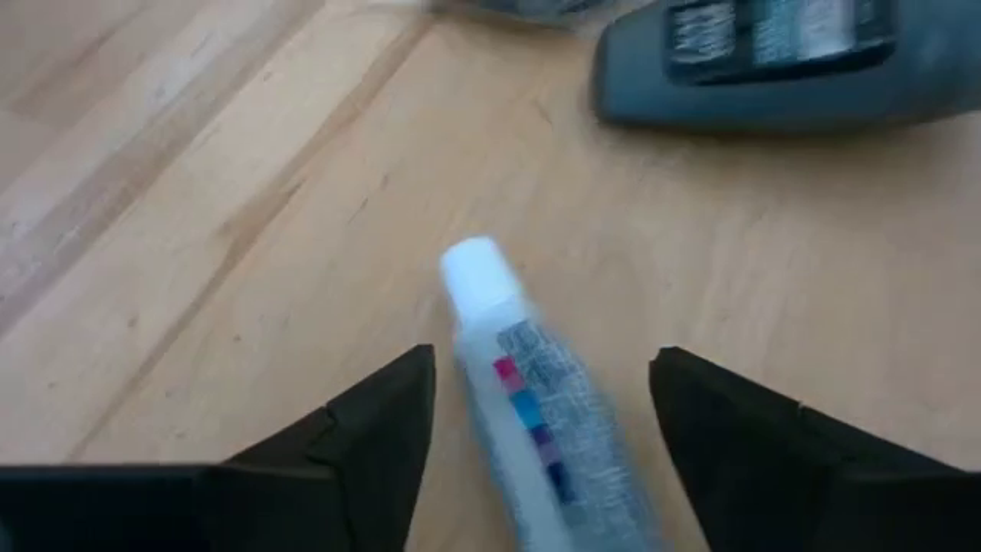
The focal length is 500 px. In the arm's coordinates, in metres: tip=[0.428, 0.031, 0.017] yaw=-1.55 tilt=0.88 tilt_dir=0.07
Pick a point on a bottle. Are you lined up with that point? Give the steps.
Bottle: pixel (546, 428)
Spot straight below the gripper: (540, 369)
Error right in the picture ≈ 0.001 m
Error up in the picture ≈ -0.013 m
Picture right, in the arm's axes = (cos(yaw), sin(yaw)) = (cos(-1.55), sin(-1.55)) = (0.021, -1.000)
Picture up, in the arm's axes = (-sin(yaw), cos(yaw)) = (1.000, 0.021)
Move = error right × picture right + error up × picture up = 0.001 × (0.021, -1.000) + (-0.013) × (1.000, 0.021) = (-0.013, -0.001) m
Target = tip + move = (0.428, 0.031) + (-0.013, -0.001) = (0.415, 0.030) m
Length of the move = √((-0.013)² + (-0.001)²) = 0.013 m
Lined up (within 0.02 m)? 0.013 < 0.02, so yes
